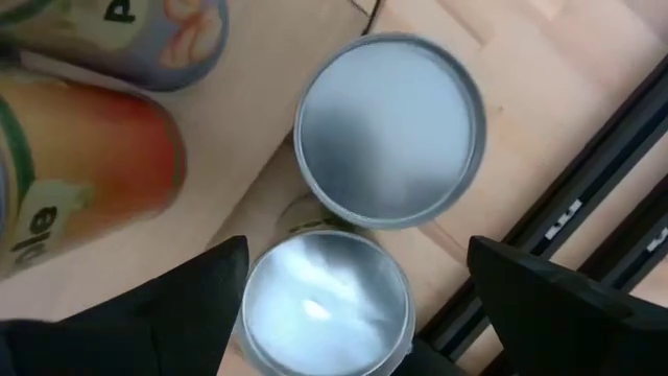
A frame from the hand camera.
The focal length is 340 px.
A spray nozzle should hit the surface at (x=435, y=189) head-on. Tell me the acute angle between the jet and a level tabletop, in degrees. 81°
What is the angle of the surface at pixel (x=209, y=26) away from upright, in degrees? 0°
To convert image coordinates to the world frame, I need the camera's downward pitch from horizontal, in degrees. 85°
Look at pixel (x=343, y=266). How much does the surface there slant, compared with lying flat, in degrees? 3°
